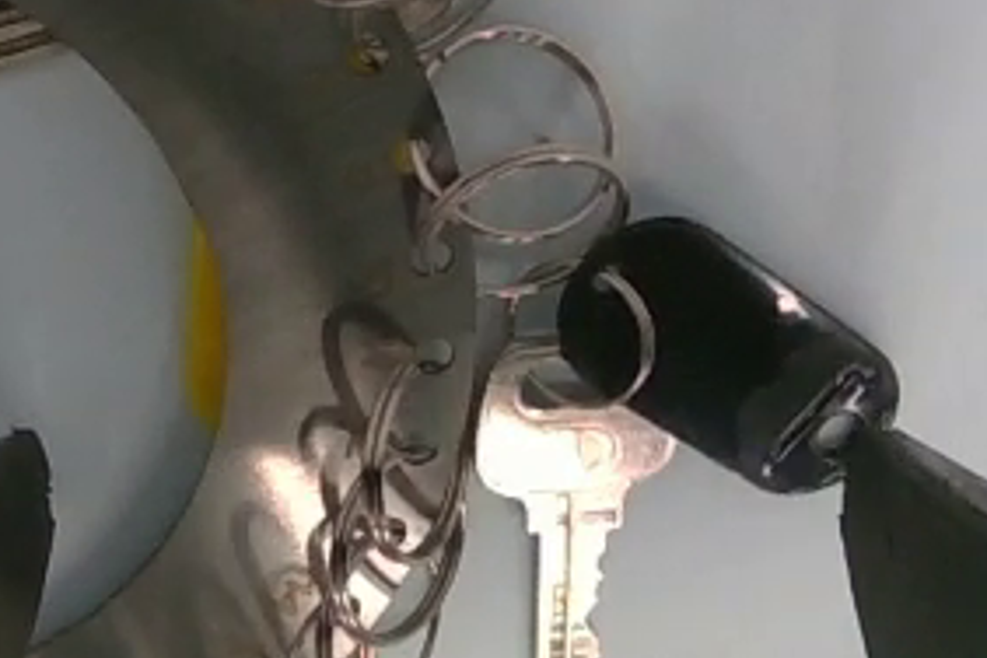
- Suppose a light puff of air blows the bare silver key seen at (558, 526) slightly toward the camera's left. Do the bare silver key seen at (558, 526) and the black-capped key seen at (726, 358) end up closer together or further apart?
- further apart
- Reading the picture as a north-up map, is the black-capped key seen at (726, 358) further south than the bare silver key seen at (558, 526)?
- no
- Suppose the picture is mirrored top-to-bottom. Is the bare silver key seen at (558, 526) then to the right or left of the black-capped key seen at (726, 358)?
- left
